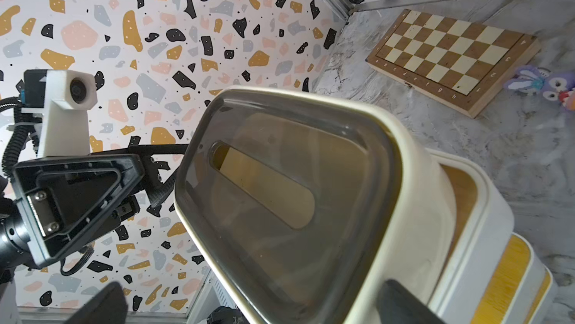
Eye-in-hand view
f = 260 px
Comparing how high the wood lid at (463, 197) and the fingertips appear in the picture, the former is higher.
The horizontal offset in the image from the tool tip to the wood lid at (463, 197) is 0.107 m right.
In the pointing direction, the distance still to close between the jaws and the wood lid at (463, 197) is 0.046 m.
